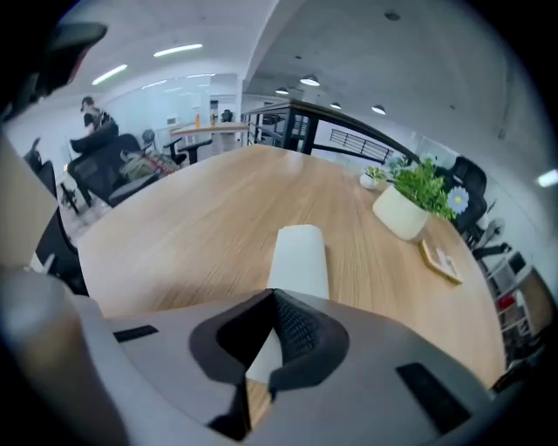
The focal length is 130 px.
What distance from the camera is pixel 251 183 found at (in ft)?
0.97

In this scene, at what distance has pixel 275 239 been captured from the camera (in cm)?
18.2

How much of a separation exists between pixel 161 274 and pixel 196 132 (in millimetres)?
1844

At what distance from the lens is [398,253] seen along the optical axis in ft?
0.62

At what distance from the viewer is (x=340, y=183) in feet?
1.24

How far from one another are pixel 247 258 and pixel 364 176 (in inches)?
17.40

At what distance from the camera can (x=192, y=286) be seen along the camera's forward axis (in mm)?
119

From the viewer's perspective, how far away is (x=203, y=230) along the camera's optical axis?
0.582ft

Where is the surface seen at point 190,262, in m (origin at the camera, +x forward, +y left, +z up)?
(0.138, 0.103, -0.045)

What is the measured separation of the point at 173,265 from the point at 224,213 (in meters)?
0.11

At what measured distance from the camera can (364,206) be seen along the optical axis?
0.966 feet

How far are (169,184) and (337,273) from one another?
396mm

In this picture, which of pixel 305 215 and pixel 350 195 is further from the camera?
pixel 350 195

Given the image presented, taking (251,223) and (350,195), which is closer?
(251,223)

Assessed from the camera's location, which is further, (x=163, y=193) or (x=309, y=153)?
(x=309, y=153)

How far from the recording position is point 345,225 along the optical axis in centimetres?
22.7

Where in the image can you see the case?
(300, 253)

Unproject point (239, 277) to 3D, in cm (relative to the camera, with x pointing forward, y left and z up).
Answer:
(13.5, 4.1, -5.7)
